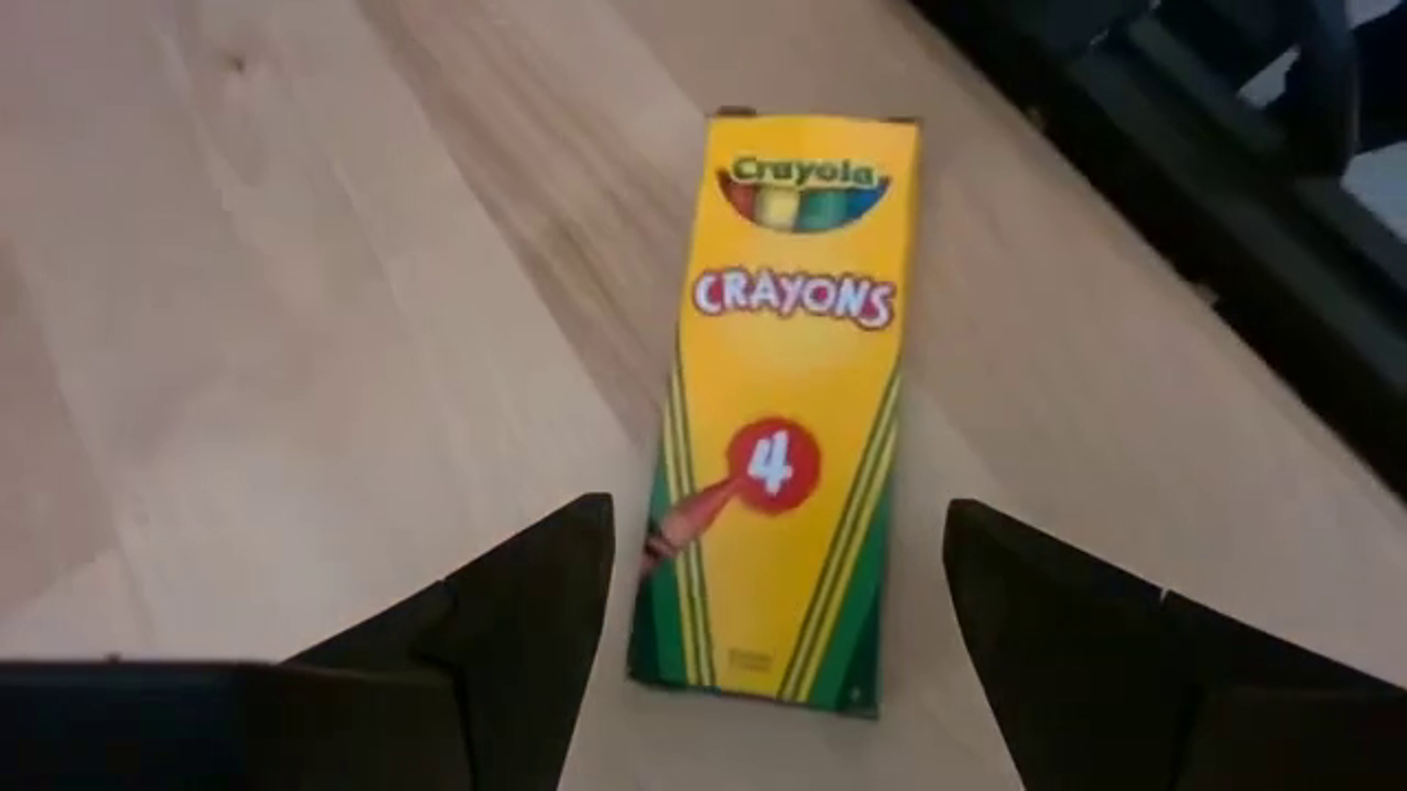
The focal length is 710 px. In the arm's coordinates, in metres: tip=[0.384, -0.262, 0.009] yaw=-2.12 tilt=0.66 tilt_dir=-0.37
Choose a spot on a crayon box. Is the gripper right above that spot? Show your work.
Crayon box: pixel (770, 502)
Spot straight below the gripper: (776, 527)
Error right in the picture ~ 0.000 m
Error up in the picture ~ 0.004 m
Picture right, in the arm's axes = (cos(yaw), sin(yaw)) = (cos(-2.12), sin(-2.12)) = (-0.522, -0.853)
Picture up, in the arm's axes = (-sin(yaw), cos(yaw)) = (0.853, -0.522)
Move = error right * picture right + error up * picture up = 0.000 * (-0.522, -0.853) + 0.004 * (0.853, -0.522) = (0.003, -0.002) m
New position = tip + move = (0.384, -0.262) + (0.003, -0.002) = (0.387, -0.264) m
Distance to move = sqrt(0.003**2 + (-0.002)**2) = 0.004 m
Lined up (within 0.02 m)? 0.004 < 0.02, so yes
